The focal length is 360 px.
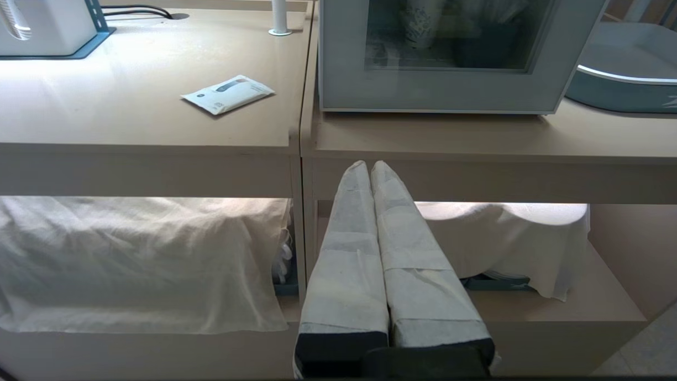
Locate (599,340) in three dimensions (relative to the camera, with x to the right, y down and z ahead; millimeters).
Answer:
(688, 397, 942)

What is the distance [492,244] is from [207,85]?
679mm

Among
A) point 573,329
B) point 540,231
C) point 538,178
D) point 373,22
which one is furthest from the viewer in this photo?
point 573,329

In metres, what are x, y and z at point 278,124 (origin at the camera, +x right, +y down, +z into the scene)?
(-0.091, -0.100, 0.549)

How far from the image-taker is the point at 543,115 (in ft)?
1.993

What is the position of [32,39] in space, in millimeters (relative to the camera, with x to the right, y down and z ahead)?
(-580, -287, 686)

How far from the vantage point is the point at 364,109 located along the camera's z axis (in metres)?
0.563

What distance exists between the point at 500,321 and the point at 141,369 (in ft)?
3.162

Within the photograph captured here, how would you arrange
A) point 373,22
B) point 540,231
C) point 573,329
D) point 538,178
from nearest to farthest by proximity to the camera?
point 373,22, point 538,178, point 540,231, point 573,329

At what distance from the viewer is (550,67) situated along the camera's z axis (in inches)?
20.98

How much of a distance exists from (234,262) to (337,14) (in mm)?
562

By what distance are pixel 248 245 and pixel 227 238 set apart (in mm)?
48

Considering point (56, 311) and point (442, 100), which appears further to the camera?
point (56, 311)

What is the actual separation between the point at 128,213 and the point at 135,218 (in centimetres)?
2.4

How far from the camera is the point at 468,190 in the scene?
570mm

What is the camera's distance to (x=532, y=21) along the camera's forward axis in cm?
49.4

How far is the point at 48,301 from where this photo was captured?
0.838 m

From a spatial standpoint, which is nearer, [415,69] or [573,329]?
[415,69]

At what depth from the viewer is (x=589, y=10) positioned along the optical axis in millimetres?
485

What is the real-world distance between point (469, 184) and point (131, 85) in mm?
596

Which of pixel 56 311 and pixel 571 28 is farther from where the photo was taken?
pixel 56 311

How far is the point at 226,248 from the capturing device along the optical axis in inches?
31.28

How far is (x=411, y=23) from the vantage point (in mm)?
489
